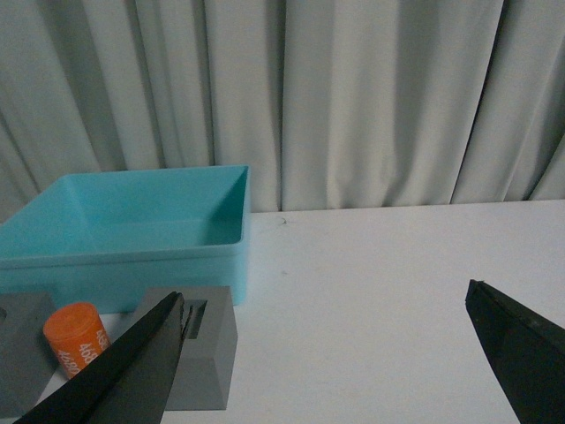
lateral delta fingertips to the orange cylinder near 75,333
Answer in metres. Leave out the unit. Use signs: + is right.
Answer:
-0.202
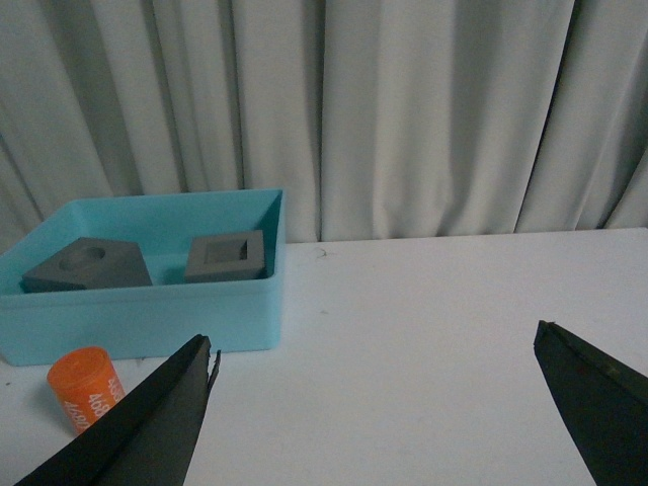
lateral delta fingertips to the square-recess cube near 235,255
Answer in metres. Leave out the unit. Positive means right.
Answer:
-0.118
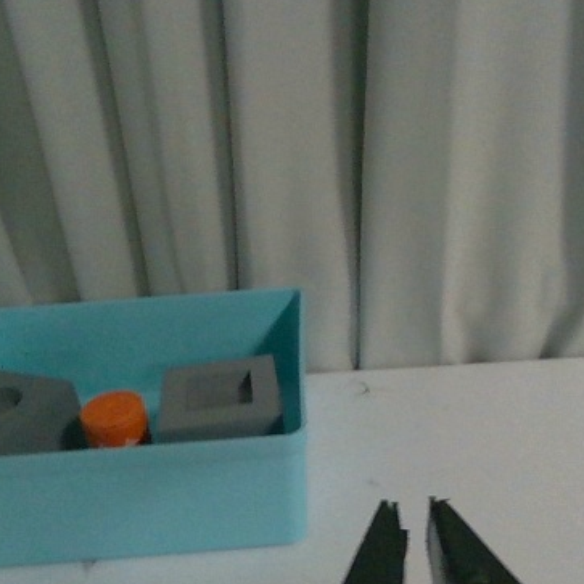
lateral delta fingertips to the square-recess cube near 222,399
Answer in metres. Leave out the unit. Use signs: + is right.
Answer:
-0.096
